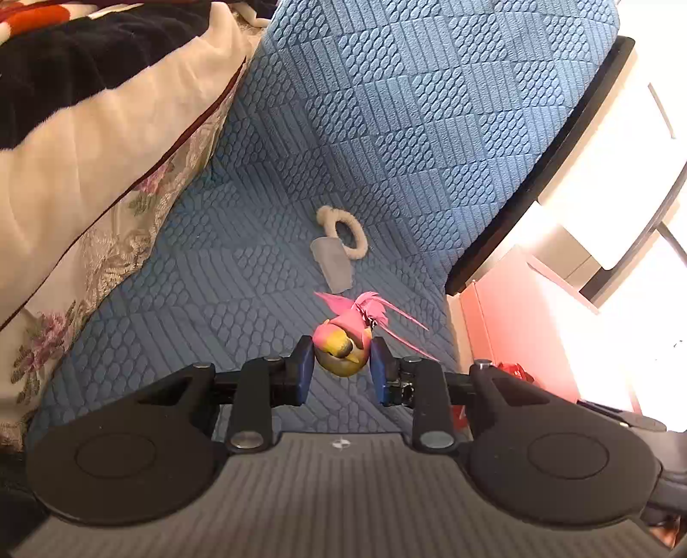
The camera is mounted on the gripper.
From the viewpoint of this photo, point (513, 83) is 11.2 inches away.
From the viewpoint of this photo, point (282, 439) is 2.4 inches away.
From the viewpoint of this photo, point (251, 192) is 14.5 inches away.
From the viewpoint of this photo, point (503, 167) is 13.5 inches away.
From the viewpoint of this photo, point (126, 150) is 6.0 inches away.
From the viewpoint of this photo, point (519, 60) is 10.5 inches away.
